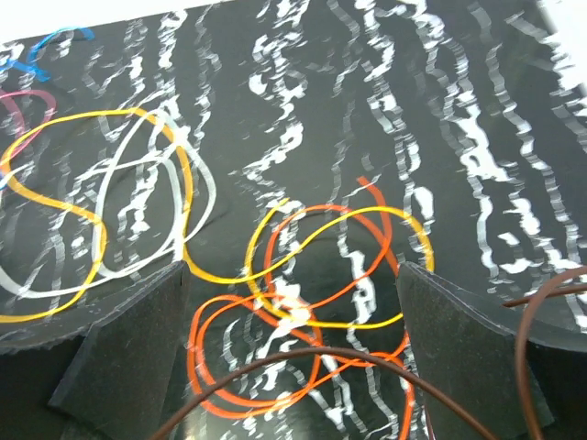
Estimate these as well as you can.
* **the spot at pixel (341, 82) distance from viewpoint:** 33.6 cm
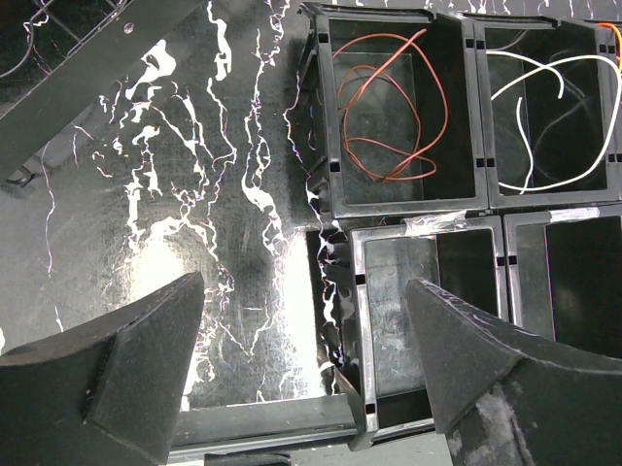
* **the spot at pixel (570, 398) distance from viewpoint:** 6.1 cm
